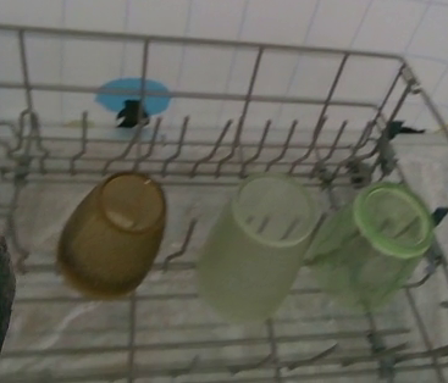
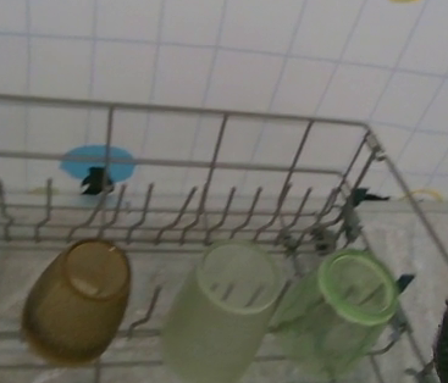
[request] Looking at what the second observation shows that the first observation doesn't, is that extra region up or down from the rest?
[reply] up
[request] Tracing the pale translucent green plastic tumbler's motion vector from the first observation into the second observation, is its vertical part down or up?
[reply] down
